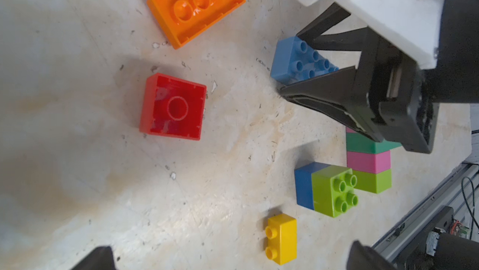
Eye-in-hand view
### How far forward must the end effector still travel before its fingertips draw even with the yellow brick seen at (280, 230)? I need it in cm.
7.4

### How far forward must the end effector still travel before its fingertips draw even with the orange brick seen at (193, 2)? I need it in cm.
10.6

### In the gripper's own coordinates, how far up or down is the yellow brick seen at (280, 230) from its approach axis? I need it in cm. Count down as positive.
7.8

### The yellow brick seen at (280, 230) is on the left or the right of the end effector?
right

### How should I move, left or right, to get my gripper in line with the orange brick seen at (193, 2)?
left

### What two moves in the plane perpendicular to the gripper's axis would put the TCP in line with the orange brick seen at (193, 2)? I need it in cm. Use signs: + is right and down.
-2.0, -7.5

